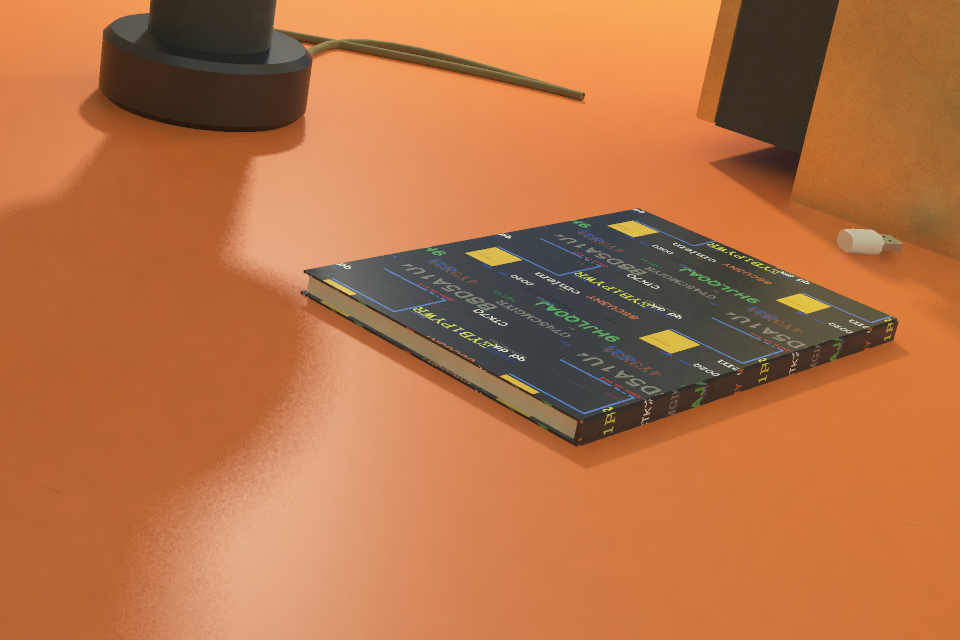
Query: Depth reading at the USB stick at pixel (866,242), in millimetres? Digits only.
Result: 808
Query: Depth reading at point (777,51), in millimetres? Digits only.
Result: 902
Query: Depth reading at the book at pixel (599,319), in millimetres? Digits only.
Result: 644
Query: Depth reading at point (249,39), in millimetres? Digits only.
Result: 834
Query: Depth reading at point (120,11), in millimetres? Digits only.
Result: 1026
